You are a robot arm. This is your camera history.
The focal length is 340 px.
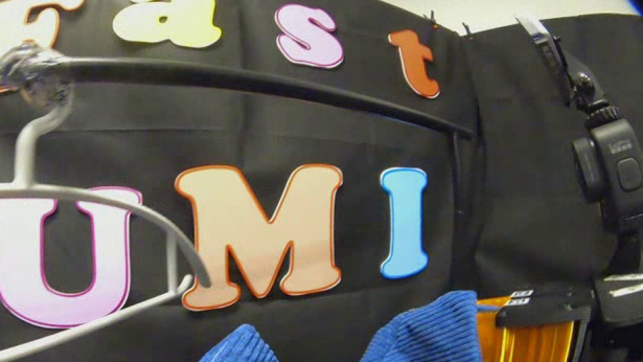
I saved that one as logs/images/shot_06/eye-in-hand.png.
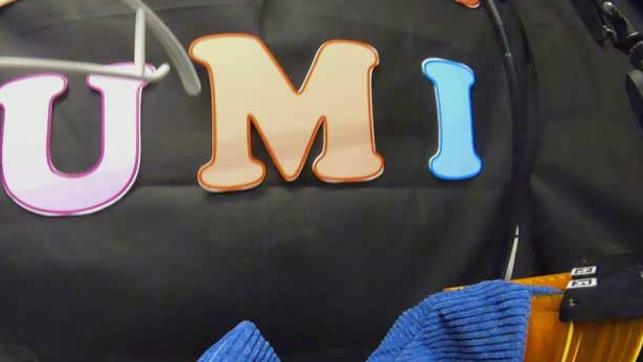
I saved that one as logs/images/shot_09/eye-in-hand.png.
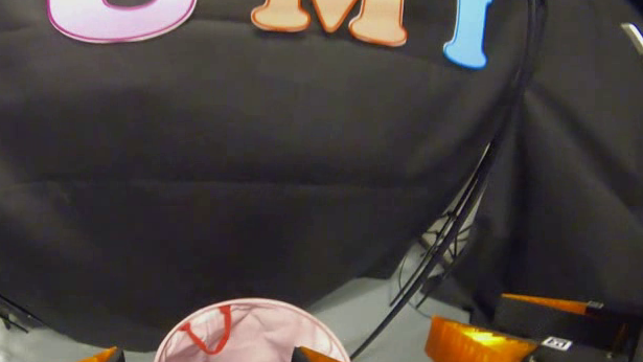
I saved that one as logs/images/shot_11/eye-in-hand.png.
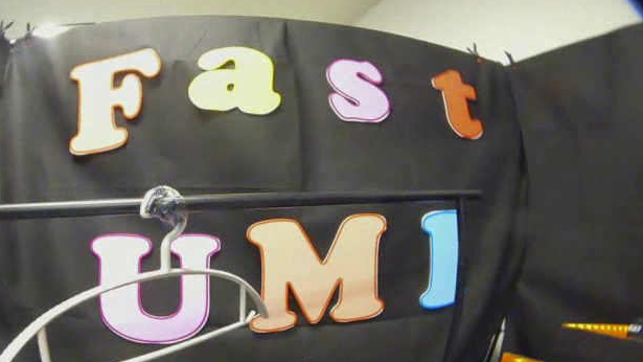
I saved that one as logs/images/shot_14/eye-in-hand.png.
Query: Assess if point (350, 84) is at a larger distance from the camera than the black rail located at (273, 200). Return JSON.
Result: {"value": true}
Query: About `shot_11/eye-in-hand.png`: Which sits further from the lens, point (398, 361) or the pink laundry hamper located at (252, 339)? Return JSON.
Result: {"value": "point (398, 361)"}
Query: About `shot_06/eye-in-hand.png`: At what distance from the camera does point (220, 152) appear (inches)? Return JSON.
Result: {"value_in": 24.0}
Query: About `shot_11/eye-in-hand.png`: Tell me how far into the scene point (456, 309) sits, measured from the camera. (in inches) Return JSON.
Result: {"value_in": 58.6}
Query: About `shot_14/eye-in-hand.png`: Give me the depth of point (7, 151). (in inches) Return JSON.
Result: {"value_in": 23.0}
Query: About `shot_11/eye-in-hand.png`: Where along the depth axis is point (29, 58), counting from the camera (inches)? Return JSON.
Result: {"value_in": 14.6}
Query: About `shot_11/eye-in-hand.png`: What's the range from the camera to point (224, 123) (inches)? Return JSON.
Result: {"value_in": 22.8}
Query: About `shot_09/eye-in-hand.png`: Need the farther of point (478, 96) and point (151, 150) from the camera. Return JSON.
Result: {"value": "point (478, 96)"}
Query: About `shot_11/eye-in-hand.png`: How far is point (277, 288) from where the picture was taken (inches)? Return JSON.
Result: {"value_in": 33.3}
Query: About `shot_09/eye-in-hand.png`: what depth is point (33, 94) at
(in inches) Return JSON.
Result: {"value_in": 15.7}
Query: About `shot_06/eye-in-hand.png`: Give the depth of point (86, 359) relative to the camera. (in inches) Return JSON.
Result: {"value_in": 15.5}
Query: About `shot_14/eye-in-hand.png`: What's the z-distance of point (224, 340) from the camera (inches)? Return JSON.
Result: {"value_in": 25.5}
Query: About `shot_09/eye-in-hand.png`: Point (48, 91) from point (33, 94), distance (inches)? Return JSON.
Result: {"value_in": 1.2}
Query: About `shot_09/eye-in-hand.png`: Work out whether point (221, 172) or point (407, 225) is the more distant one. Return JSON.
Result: {"value": "point (407, 225)"}
